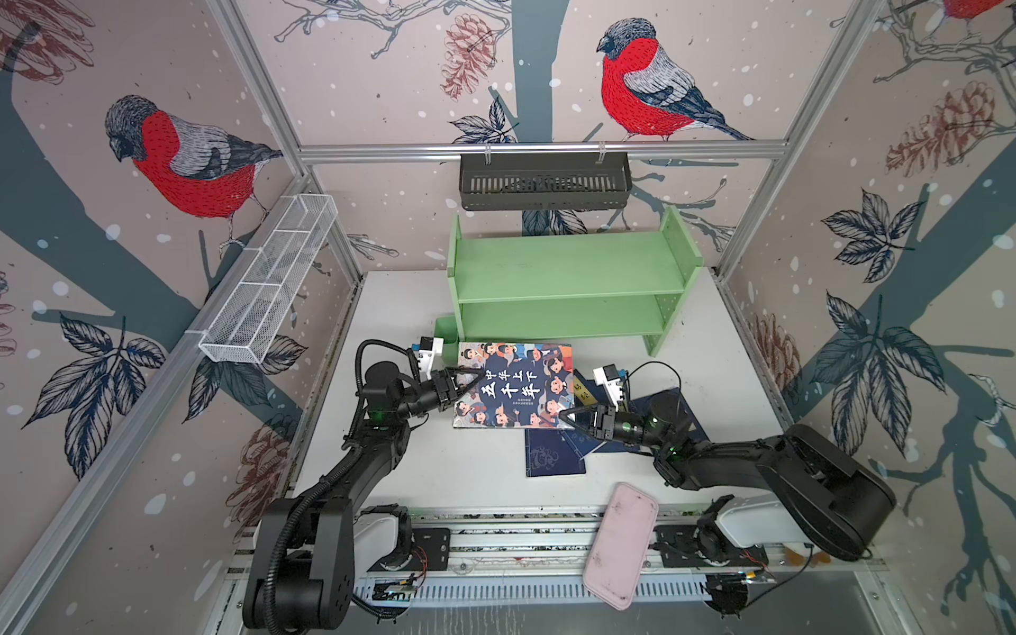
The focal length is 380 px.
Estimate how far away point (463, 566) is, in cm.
72.6
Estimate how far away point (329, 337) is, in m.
1.141
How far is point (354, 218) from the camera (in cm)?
111.1
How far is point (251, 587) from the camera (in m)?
0.402
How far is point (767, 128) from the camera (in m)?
0.925
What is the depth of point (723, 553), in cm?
66.1
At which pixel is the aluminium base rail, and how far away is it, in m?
(499, 555), 0.747 m
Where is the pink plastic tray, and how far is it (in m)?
(620, 552), 0.717 m
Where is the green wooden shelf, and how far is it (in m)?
(575, 286), 0.818 m
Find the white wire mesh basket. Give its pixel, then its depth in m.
(243, 330), 0.707 m
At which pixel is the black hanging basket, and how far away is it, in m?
(489, 182), 0.950 m
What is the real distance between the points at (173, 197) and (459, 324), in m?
0.538
